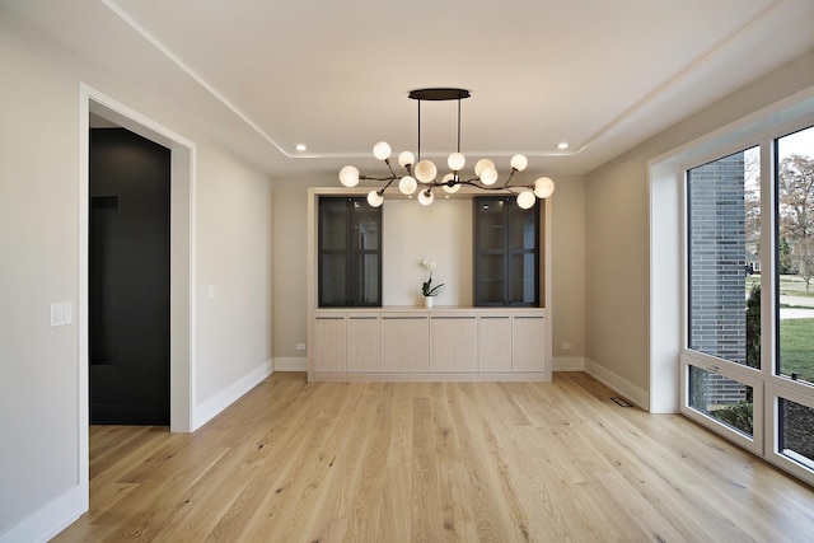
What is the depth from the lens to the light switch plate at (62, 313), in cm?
230.4
